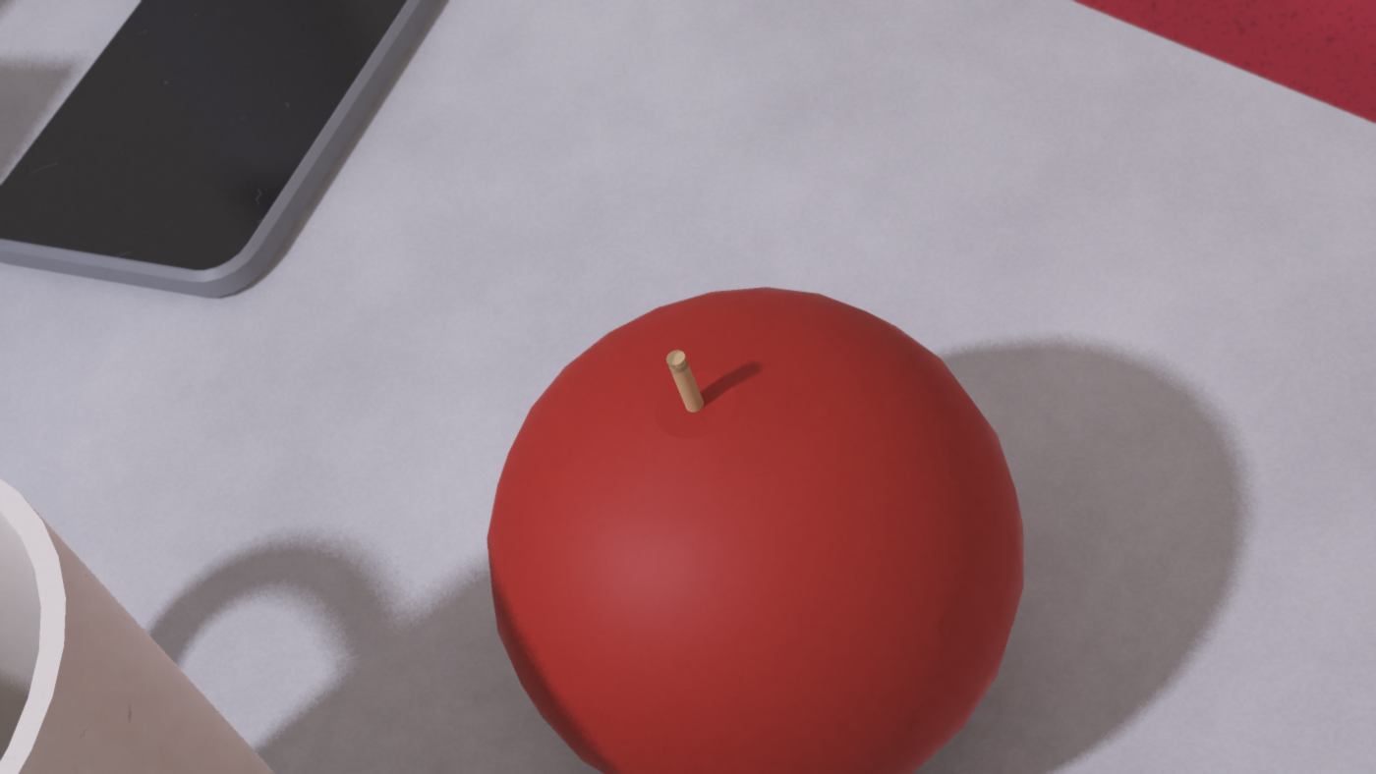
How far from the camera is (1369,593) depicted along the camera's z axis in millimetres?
292

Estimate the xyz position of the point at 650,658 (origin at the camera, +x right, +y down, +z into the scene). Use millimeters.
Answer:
(-5, 35, 246)

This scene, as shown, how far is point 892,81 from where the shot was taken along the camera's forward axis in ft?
1.276

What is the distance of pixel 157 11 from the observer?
45.6 centimetres

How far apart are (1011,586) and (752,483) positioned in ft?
0.146

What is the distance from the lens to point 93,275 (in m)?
0.410

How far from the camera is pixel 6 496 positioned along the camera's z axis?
0.741 ft

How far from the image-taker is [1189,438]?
0.317 metres

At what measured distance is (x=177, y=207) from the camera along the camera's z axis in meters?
0.408

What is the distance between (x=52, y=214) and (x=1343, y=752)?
29.0 centimetres

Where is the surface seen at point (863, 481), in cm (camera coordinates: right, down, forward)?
(2.3, 1.2, 24.7)

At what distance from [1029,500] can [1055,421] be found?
17mm

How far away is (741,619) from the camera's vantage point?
0.243 meters

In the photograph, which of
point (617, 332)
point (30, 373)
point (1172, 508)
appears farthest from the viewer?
point (30, 373)

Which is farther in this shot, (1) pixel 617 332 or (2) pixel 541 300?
(2) pixel 541 300

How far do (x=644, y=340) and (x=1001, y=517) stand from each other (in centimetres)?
5.5

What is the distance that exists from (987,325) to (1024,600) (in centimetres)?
5.9

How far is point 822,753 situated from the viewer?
25.1cm

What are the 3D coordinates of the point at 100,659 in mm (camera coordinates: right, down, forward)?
(-68, 31, 218)

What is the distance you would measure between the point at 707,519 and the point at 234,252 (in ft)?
0.605

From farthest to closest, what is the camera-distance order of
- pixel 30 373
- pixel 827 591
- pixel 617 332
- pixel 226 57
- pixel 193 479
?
pixel 226 57
pixel 30 373
pixel 193 479
pixel 617 332
pixel 827 591

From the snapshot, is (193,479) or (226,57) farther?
(226,57)
